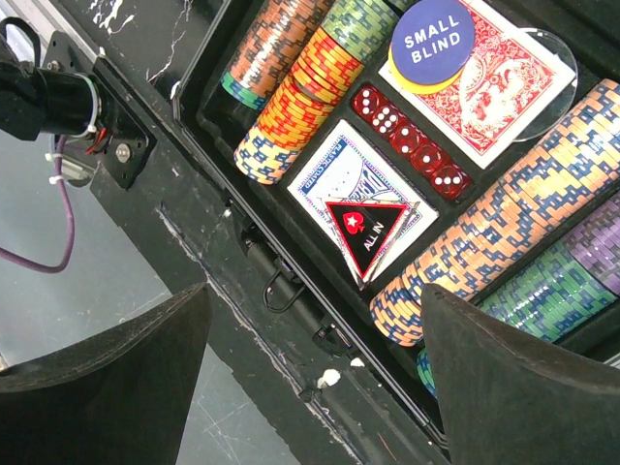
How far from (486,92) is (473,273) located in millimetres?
100

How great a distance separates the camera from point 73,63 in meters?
0.47

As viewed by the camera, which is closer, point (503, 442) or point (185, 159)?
point (503, 442)

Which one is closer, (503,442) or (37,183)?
(503,442)

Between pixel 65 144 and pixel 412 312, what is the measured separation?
16.96 inches

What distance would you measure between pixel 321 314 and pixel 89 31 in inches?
15.40

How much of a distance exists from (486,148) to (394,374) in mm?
145

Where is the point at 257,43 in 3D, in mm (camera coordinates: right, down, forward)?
(-36, -129, 286)

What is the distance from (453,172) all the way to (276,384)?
0.24m

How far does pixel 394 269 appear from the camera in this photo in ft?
0.89

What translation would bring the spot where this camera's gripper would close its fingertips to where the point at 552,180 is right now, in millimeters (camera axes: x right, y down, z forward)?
(118, -46, 54)

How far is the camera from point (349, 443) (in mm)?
339

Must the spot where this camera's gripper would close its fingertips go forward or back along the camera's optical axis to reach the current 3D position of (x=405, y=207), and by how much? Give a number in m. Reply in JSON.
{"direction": "forward", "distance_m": 0.109}

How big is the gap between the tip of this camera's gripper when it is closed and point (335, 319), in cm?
13.0

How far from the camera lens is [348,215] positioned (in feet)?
0.92

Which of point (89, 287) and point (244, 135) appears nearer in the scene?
point (244, 135)

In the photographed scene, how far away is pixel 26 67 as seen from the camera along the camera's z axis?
0.39m

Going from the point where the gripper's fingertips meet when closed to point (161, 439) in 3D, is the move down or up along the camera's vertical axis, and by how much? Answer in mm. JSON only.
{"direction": "down", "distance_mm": 30}

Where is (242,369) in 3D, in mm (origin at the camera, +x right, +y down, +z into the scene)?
(-62, 127, 389)

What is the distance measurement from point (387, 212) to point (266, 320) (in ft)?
0.54

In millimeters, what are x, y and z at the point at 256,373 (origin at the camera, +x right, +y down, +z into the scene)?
(-49, 128, 381)

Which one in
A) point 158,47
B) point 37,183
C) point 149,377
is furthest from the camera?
point 37,183

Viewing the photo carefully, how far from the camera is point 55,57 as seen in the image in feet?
1.59

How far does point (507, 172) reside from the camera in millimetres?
225

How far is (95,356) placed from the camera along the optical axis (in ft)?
0.27

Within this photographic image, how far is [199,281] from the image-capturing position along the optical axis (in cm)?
40.6

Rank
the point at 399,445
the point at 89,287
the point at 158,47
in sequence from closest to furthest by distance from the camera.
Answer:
the point at 399,445, the point at 158,47, the point at 89,287
